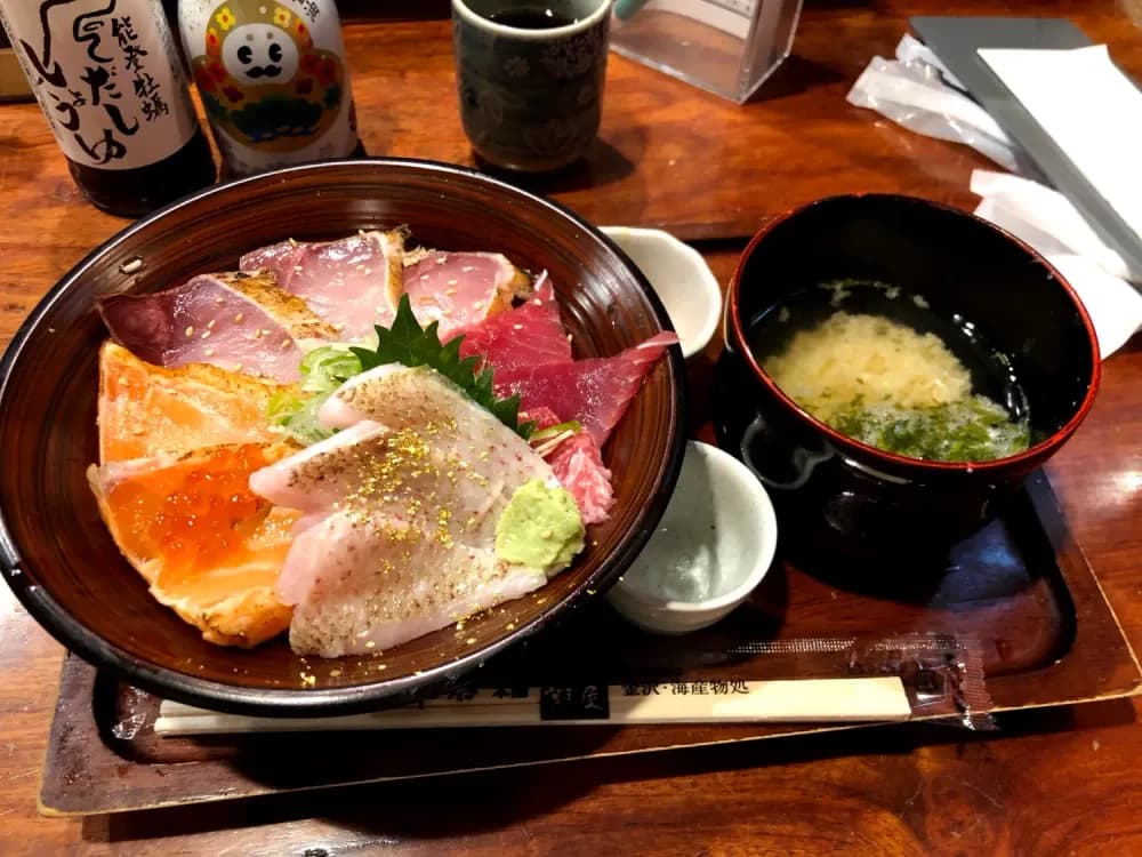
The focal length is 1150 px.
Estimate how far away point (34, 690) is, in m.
0.31
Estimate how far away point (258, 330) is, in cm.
34.7
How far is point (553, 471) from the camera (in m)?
0.32
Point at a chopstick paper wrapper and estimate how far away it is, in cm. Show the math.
Position in the image: (600, 710)
Endpoints: (154, 727), (908, 698)
Size in the image = √((908 - 154)² + (727 - 698)²) = 755 px
Physical size ≈ 20.0 cm
Depth = focal length × physical size / size in the image = 1150 × 20.0 / 755 = 30.5 cm
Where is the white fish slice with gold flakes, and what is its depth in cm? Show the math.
Position in the image: (403, 513)
Endpoints: (303, 653), (479, 406)
Size in the image = √((479 - 303)² + (653 - 406)²) = 303 px
Physical size ≈ 7.9 cm
Depth = focal length × physical size / size in the image = 1150 × 7.9 / 303 = 30.0 cm
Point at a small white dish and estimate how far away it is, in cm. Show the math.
Position in the image: (700, 547)
Endpoints: (652, 630), (748, 470)
Size in the image = √((748 - 652)² + (630 - 470)²) = 187 px
Physical size ≈ 5.5 cm
Depth = focal length × physical size / size in the image = 1150 × 5.5 / 187 = 33.8 cm
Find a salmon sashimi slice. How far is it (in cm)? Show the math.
Position in the image: (202, 537)
Endpoints: (138, 459), (282, 631)
Size in the image = √((282 - 138)² + (631 - 459)²) = 224 px
Physical size ≈ 5.8 cm
Depth = focal length × physical size / size in the image = 1150 × 5.8 / 224 = 29.8 cm
